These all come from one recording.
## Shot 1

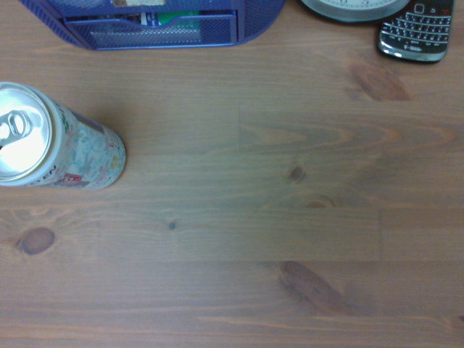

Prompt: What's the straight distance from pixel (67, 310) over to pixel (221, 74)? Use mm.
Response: 237 mm

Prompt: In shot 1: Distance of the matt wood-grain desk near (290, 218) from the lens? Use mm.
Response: 368 mm

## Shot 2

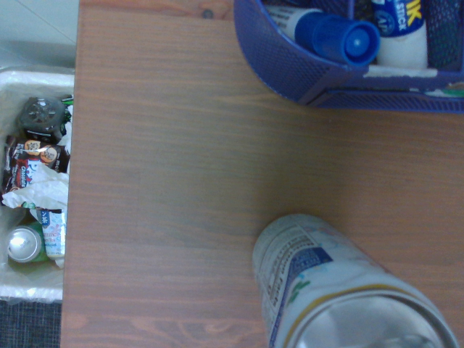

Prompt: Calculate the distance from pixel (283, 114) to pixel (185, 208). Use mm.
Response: 87 mm

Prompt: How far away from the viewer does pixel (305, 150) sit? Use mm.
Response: 281 mm

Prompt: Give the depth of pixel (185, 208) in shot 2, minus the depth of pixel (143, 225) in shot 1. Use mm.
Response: -91 mm

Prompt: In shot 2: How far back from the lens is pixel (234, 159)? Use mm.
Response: 281 mm

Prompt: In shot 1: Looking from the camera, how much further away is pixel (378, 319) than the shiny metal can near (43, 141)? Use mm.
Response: 112 mm

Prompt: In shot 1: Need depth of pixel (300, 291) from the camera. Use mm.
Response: 361 mm

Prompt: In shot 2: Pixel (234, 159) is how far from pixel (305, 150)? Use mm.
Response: 46 mm

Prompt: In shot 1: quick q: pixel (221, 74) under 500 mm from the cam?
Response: Yes

